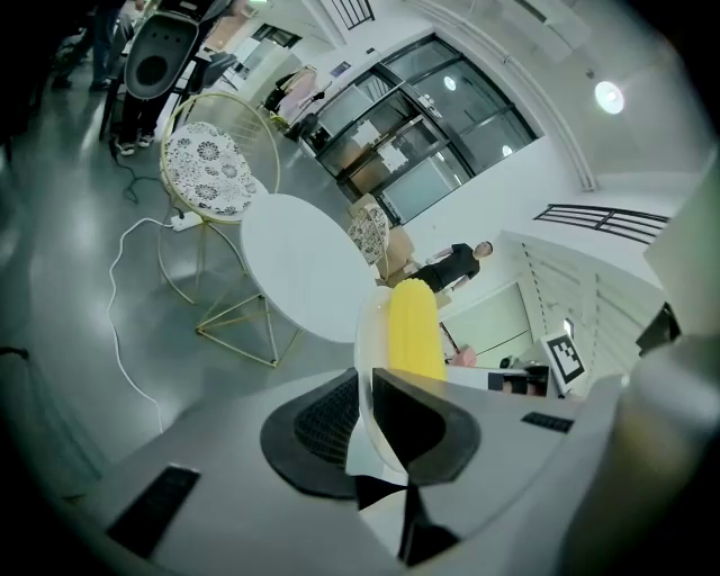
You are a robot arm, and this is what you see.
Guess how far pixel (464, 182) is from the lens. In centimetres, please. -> About 296.1 cm from the camera.
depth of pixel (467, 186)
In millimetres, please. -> Approximately 2750 mm.
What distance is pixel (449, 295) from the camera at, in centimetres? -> It's 366.8 cm away.
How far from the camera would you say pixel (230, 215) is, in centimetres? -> Somewhere near 48.2 cm.
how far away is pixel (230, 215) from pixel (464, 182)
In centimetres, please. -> Best guess: 409.8 cm.
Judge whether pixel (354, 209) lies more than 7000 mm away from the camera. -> no
